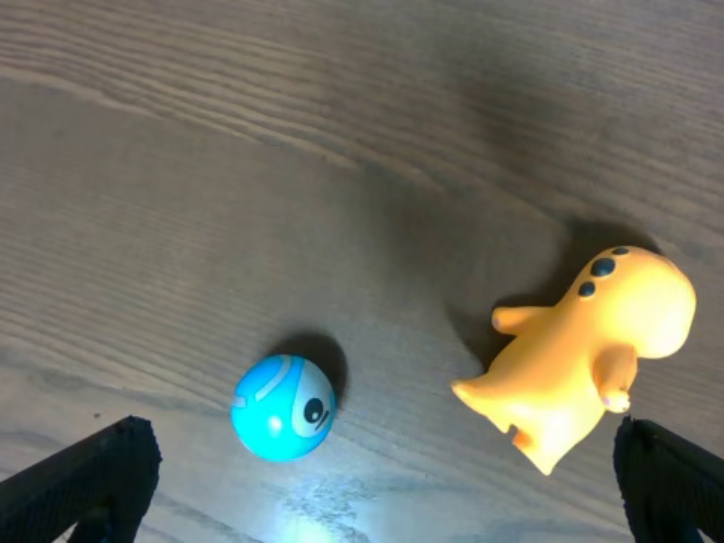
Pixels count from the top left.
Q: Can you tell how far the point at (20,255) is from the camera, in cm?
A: 35.2
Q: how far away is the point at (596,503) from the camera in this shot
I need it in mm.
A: 294
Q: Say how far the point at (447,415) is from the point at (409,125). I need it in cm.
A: 19.9
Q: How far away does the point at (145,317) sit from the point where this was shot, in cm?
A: 33.7
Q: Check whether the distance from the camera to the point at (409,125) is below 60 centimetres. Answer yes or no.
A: Yes.
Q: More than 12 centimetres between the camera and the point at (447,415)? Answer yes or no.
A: Yes.
